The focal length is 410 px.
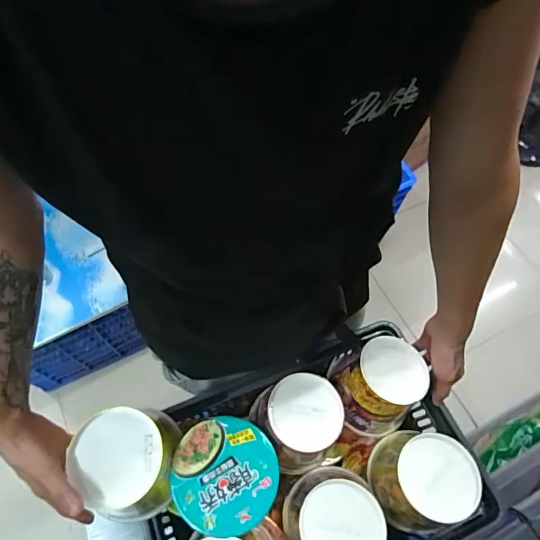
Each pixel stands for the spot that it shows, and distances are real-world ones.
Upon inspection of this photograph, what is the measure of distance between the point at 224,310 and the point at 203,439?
211 mm

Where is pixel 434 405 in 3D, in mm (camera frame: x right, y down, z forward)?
(253, 210, 648)

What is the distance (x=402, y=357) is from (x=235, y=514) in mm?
317

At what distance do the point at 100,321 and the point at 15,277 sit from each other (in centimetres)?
79.7

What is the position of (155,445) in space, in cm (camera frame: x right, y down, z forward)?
(-14.1, 21.6, 50.0)

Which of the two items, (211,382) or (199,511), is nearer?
(199,511)

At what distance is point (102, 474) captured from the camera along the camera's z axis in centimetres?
48.6

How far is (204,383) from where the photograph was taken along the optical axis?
0.588 metres

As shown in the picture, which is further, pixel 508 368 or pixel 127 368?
pixel 508 368

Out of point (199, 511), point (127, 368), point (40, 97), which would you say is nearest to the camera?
point (40, 97)

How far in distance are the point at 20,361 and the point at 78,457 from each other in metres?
0.137

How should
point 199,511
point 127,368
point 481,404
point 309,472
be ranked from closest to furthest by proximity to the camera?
1. point 199,511
2. point 309,472
3. point 127,368
4. point 481,404

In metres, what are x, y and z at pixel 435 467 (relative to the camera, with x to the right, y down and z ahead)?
(0.215, 0.258, 0.548)

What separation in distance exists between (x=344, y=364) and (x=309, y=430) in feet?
0.413

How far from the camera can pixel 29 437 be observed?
465 mm

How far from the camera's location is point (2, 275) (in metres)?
0.409

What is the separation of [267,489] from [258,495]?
0.041ft

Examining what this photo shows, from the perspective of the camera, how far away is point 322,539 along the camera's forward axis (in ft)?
1.634

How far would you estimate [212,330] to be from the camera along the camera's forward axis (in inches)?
17.70

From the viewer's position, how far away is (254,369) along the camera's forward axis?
1.976ft

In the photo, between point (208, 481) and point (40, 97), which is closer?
point (40, 97)

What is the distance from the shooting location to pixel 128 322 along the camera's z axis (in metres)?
1.258

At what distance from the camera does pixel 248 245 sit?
0.371 metres
